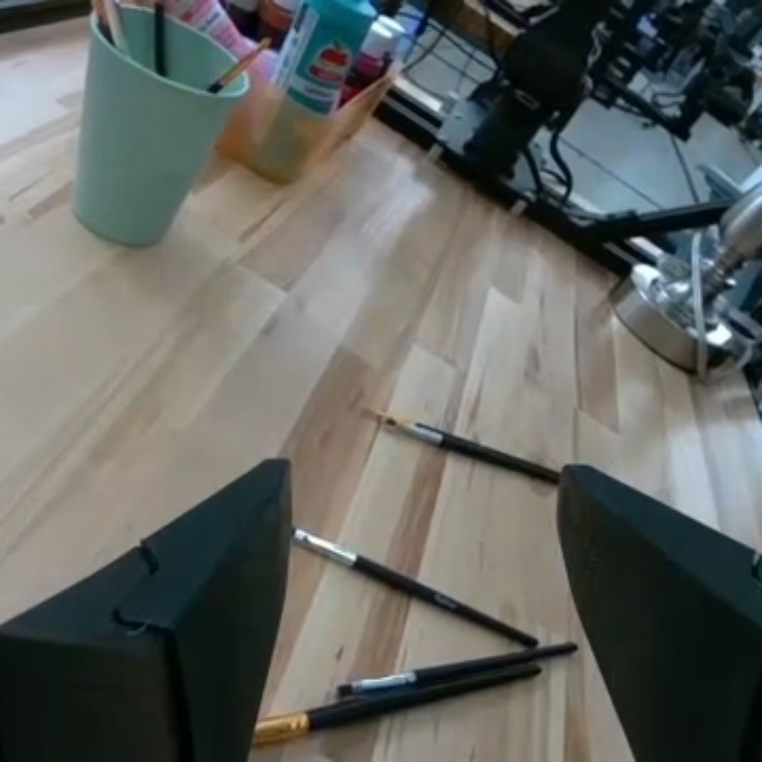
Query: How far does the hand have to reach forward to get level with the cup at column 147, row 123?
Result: Close to 26.3 centimeters.
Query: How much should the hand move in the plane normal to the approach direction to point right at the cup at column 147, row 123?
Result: The gripper should go 11.9 centimeters to the left and 6.2 centimeters up.
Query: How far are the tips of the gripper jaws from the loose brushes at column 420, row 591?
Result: 23.0 centimeters in a straight line.
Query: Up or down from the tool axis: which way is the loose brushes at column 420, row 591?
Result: Shift down.
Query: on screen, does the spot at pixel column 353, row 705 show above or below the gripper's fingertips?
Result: The spot at pixel column 353, row 705 appears below the gripper's fingertips in the image.
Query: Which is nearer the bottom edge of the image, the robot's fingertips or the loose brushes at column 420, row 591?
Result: The loose brushes at column 420, row 591 is closer to the bottom edge than the robot's fingertips.
